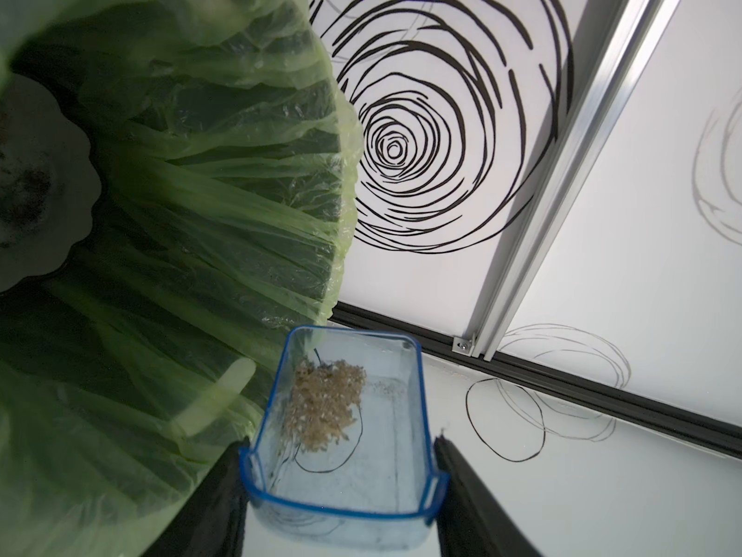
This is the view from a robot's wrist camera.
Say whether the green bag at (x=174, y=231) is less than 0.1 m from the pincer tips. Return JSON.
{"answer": false}
